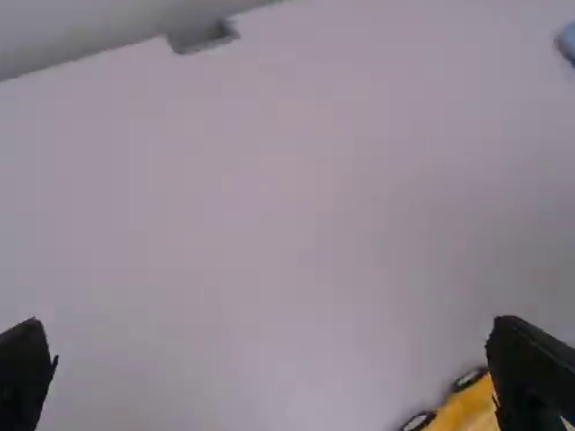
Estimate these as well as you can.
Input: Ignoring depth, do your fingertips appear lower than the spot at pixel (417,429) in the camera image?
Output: No.
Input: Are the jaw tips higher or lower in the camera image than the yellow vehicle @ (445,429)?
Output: The jaw tips are higher in the camera image.
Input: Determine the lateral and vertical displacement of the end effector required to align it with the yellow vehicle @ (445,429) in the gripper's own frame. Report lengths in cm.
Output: Shift 10.2 cm to the right and 17.4 cm down.
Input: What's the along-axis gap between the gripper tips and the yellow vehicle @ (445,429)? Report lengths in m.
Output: The yellow vehicle @ (445,429): 0.101 m.
